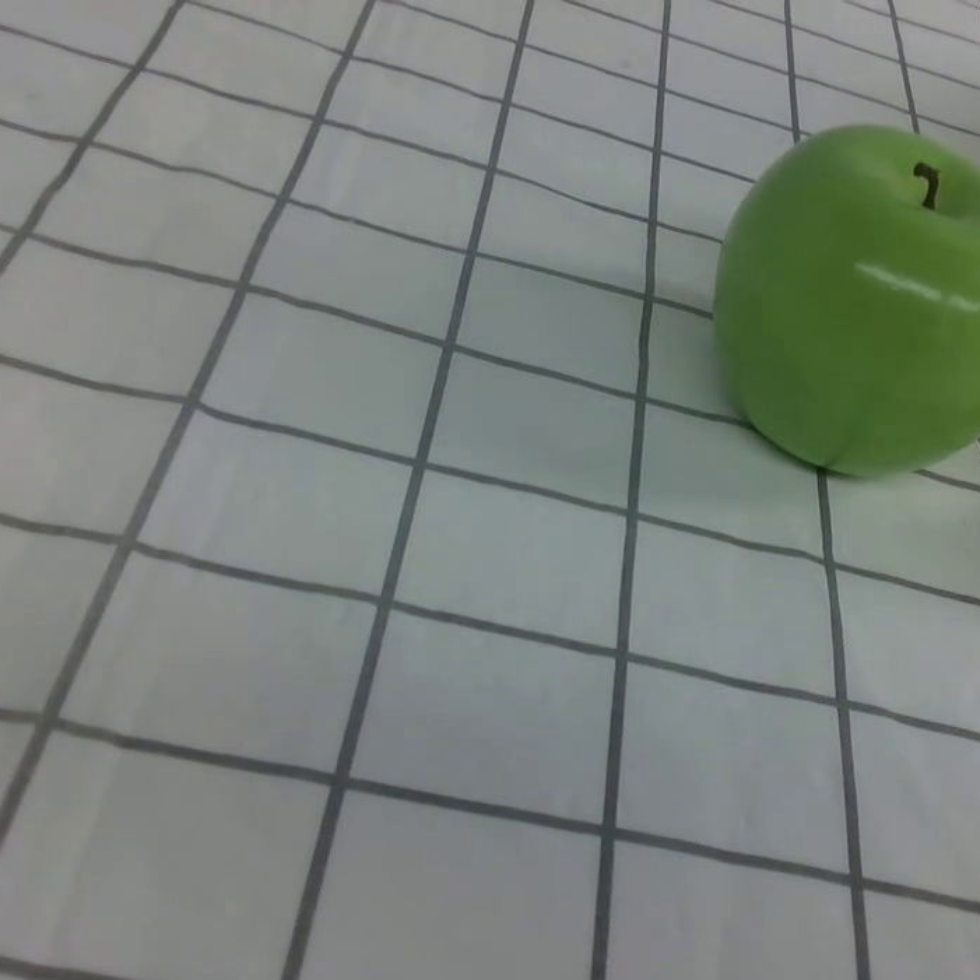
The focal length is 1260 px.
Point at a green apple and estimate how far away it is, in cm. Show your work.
Pixel: (885, 274)
Opposite edges: (801, 458), (954, 153)
Size in pixels = √((954 - 801)² + (458 - 153)²) = 341 px
True size ≈ 7.7 cm
Distance = focal length · true size / size in pixels = 1260 · 7.7 / 341 = 28.5 cm
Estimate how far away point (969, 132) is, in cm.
46.9
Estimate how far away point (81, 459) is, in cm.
24.4
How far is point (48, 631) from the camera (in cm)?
21.8
